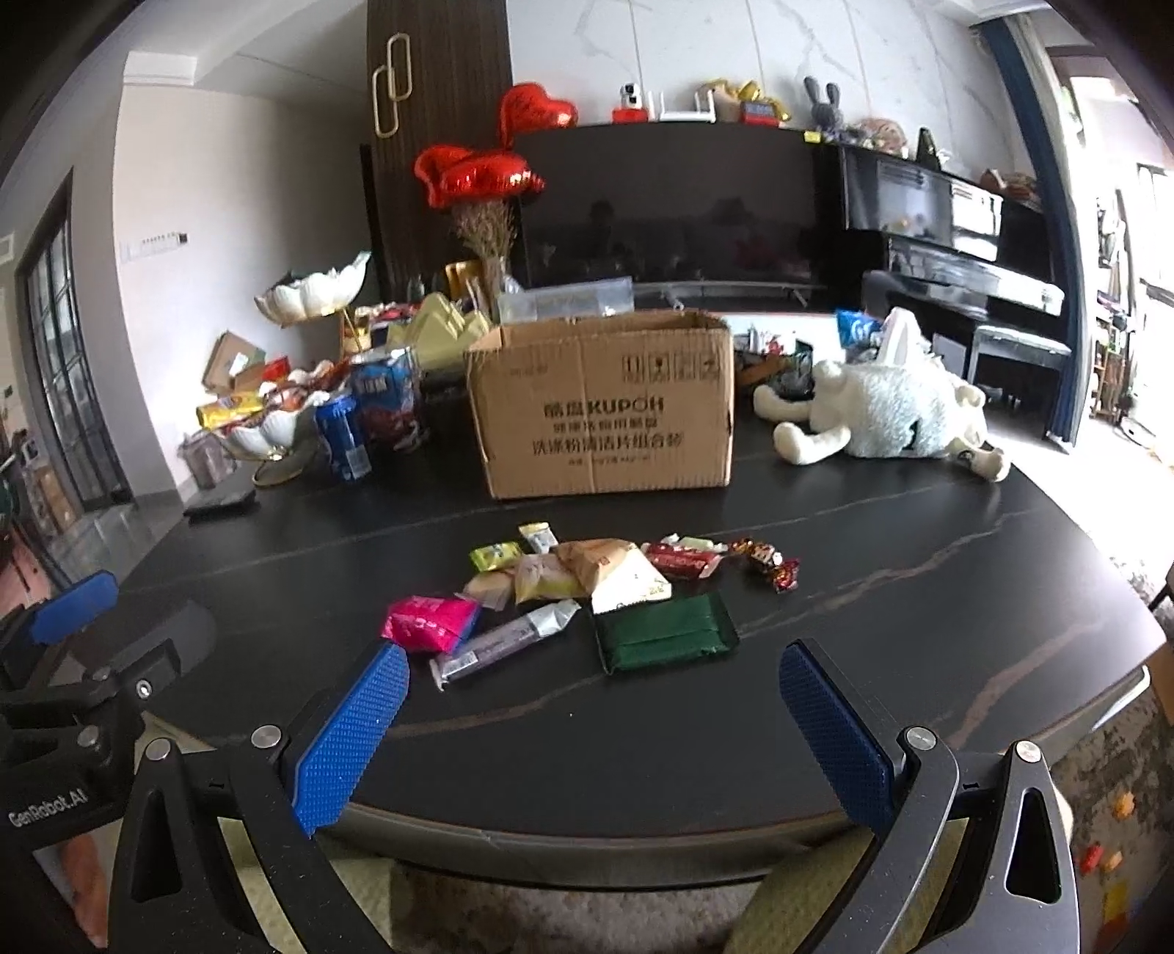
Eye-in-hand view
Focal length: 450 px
In the camera image, which way does the gripper travel when it goes straight from the green packet near (665, 641) over to the white plush toy: left or right?

Right

Would pushing the pink packet near (428, 622) to the left, as seen from the camera, move it toward the white plush toy?

No

